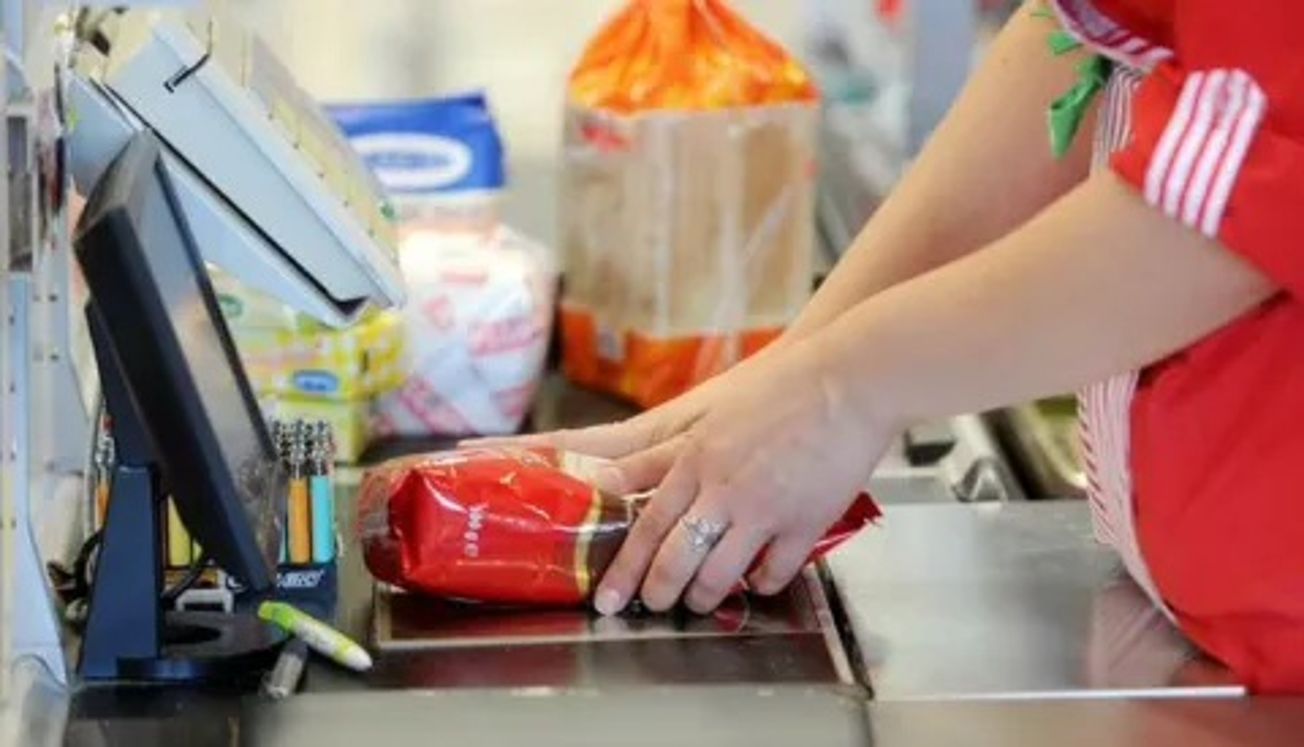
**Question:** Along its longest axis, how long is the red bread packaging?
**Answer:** about 0.29 m

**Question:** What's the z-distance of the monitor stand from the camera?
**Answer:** about 1.86 m

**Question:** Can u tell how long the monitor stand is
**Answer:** about 0.21 m

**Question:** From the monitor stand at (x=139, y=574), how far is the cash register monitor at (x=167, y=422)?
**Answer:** about 0.18 m

